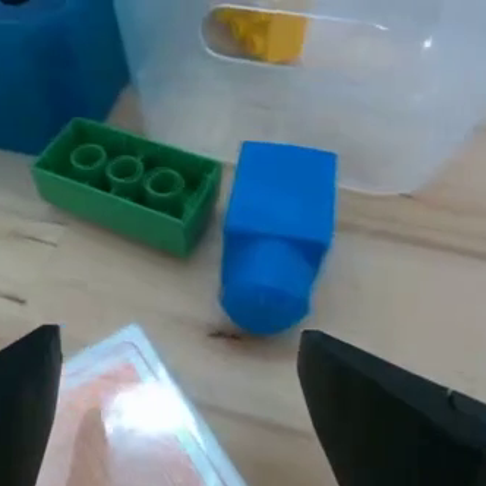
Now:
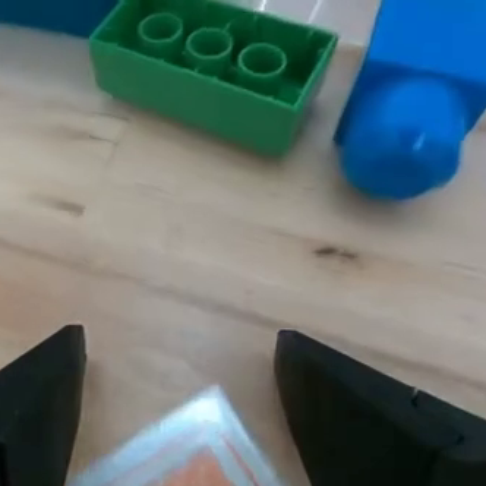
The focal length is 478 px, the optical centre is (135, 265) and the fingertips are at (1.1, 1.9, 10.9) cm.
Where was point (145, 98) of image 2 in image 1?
[79, 211]
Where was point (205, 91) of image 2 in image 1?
[120, 209]
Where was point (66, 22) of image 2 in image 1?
[18, 144]
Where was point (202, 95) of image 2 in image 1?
[119, 212]
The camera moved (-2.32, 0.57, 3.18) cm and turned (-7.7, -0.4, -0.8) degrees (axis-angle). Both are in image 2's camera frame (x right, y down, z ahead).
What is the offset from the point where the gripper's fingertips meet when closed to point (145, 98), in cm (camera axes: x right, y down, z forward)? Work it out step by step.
Match in image 1: (79, 211)
Lens distortion: small
Corrected for the turn = (79, 211) rotated by (7.7, 0.4, 0.8) degrees = (82, 144)
Shift in x = 82 − 145 = -63 px
Pixels from centre = 82 − 135 = -53 px
Depth = (focal length × move right − pixels from centre × move ahead) / shift = (478 × (-2.32) − (-53) × 3.18) / (-63) = (-1108.96 − (-168.54)) / (-63) = -940.42 / (-63) = 14.9 cm
Right of the camera = (x − centre x) × depth / focal length = (145 − 135) × 14.9 / 478 = 0.3 cm
Down from the camera = (y − centre y) × depth / focal length = (98 − 265) × 14.9 / 478 = -5.2 cm
Offset = (right, down, depth) − fingertips = (0.3, -5.2, 14.9) − (1.1, 1.9, 10.9) = (-0.8, -7.1, 4.0) cm
Between the fingers? no
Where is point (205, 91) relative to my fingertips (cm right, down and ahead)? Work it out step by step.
Match in image 1: (120, 209)
Lens distortion: small
Corrected for the turn = (120, 209) rotated by (7.7, 0.4, 0.8) degrees = (124, 142)
Shift in x = 124 − 205 = -81 px
Pixels from centre = 124 − 135 = -11 px
Depth = (focal length × move right − pixels from centre × move ahead) / shift = (478 × (-2.32) − (-11) × 3.18) / (-81) = (-1108.96 − (-34.98)) / (-81) = -1073.98 / (-81) = 13.3 cm
Right of the camera = (x − centre x) × depth / focal length = (205 − 135) × 13.3 / 478 = 1.9 cm
Down from the camera = (y − centre y) × depth / focal length = (91 − 265) × 13.3 / 478 = -4.8 cm
Offset = (right, down, depth) − fingertips = (1.9, -4.8, 13.3) − (1.1, 1.9, 10.9) = (0.8, -6.7, 2.4) cm
Between the fingers? no
